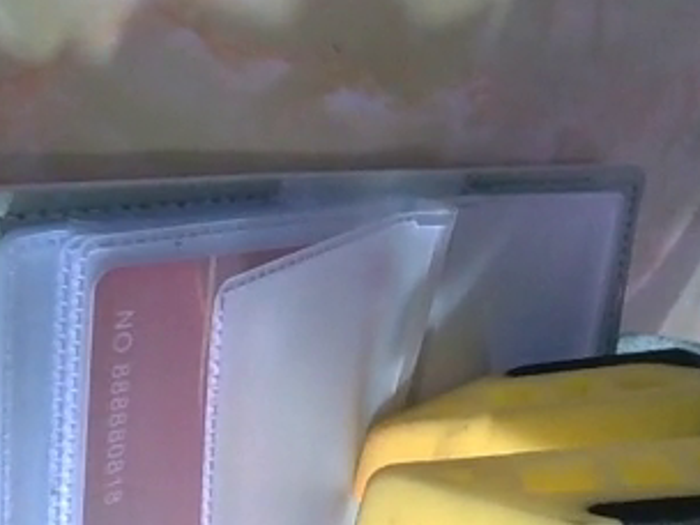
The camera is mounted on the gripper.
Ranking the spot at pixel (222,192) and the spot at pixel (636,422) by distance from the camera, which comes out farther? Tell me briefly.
The more distant is the spot at pixel (636,422).
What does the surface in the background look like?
It is a mottled surface in blurry cream, yellowish and pinkish tones.
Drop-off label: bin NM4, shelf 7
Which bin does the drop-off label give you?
The drop-off label gives bin NM4.
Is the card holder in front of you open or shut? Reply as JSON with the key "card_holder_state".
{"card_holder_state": "open"}
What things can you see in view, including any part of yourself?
I can see a card holder with clear plastic sleeves, a red card with a printed number, and my yellow gripper fingers with black parts.
